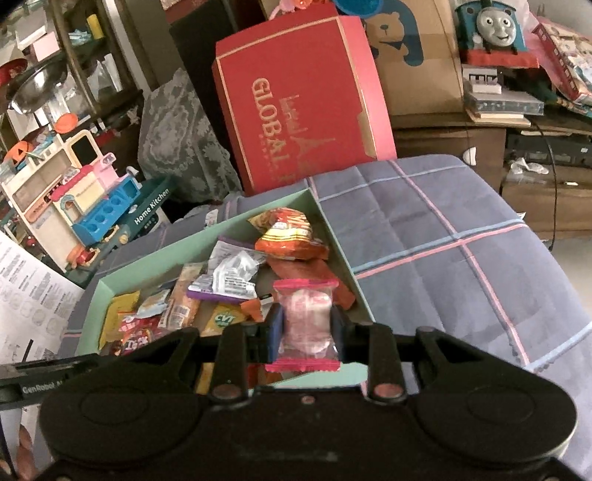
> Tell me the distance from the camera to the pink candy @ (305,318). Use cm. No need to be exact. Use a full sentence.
The z-distance from the camera to the pink candy @ (305,318) is 13 cm.
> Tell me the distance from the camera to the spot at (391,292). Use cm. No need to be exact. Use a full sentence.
The z-distance from the camera to the spot at (391,292) is 27 cm.
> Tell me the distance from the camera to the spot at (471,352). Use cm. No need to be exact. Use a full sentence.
The z-distance from the camera to the spot at (471,352) is 7 cm.
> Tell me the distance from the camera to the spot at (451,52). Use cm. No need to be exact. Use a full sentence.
The z-distance from the camera to the spot at (451,52) is 43 cm.
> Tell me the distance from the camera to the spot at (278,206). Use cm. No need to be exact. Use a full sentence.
The z-distance from the camera to the spot at (278,206) is 36 cm.
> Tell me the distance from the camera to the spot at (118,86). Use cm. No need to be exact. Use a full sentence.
The z-distance from the camera to the spot at (118,86) is 92 cm.
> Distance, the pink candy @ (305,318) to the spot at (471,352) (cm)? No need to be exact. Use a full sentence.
The 3D distance between the pink candy @ (305,318) and the spot at (471,352) comes to 8 cm.
